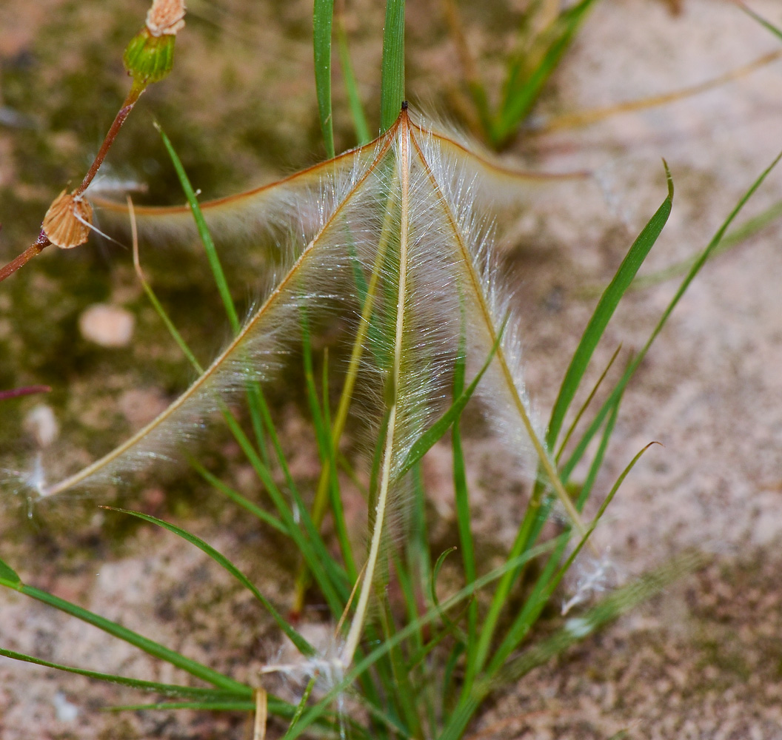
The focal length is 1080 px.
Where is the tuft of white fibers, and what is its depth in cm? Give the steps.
Location: (377, 277)
Edges: (49, 496), (478, 155)
Apparent size = sqrt((478 - 49)**2 + (496 - 155)**2) = 548 px
Physical size ~ 5.5 cm
Distance from the camera = focal length * physical size / apparent size = 1080 * 5.5 / 548 = 10.8 cm
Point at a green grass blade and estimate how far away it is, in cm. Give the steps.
Location: (217, 277)
Edges: (155, 124), (266, 455)
Apparent size = sqrt((266 - 155)**2 + (455 - 124)**2) = 349 px
Physical size ~ 3.6 cm
Distance from the camera = focal length * physical size / apparent size = 1080 * 3.6 / 349 = 11.1 cm
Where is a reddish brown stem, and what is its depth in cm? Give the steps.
Location: (110, 137)
Edges: (78, 194), (138, 85)
Apparent size = sqrt((138 - 78)**2 + (194 - 85)**2) = 124 px
Physical size ~ 1.1 cm
Distance from the camera = focal length * physical size / apparent size = 1080 * 1.1 / 124 = 9.6 cm
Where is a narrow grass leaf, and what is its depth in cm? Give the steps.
Location: (606, 311)
Edges: (546, 438), (672, 180)
Apparent size = sqrt((672 - 546)**2 + (438 - 180)**2) = 287 px
Physical size ~ 2.9 cm
Distance from the camera = focal length * physical size / apparent size = 1080 * 2.9 / 287 = 10.9 cm
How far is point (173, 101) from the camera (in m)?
0.16
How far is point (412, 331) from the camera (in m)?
0.10
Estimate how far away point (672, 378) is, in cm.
14.5
